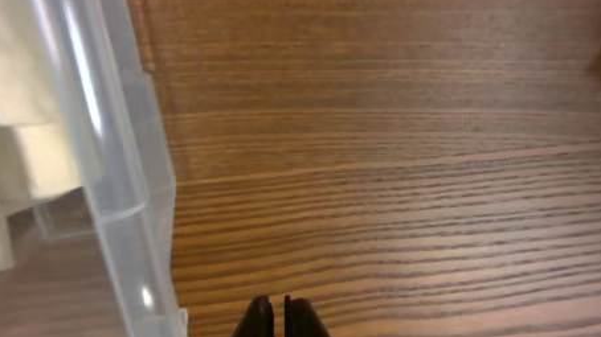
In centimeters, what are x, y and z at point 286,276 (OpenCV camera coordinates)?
(-0.8, 6.2, 24.8)

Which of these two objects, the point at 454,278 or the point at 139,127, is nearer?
the point at 139,127

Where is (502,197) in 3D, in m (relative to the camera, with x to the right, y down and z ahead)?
(0.117, 0.017, 0.253)

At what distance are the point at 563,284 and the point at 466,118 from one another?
13.6 centimetres

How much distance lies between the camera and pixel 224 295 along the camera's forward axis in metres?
0.246

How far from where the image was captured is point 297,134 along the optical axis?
0.224m

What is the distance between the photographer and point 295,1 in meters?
0.203

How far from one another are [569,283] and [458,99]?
150 millimetres

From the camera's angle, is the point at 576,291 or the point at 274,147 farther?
the point at 576,291

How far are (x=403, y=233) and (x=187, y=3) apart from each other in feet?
0.554

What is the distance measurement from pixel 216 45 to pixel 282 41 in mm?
32

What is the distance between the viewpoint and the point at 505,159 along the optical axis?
24.6cm

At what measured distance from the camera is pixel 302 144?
22.6cm

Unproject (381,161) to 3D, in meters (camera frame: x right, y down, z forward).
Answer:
(0.044, -0.004, 0.235)

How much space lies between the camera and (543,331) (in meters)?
0.289

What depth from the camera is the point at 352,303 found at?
260 millimetres

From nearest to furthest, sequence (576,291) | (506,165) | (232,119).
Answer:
(232,119)
(506,165)
(576,291)

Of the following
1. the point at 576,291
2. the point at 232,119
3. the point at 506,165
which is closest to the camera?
the point at 232,119

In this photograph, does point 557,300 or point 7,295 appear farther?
point 557,300

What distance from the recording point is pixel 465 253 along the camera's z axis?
0.261m

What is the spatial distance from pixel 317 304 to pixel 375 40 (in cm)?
15.4

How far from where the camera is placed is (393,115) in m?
0.228
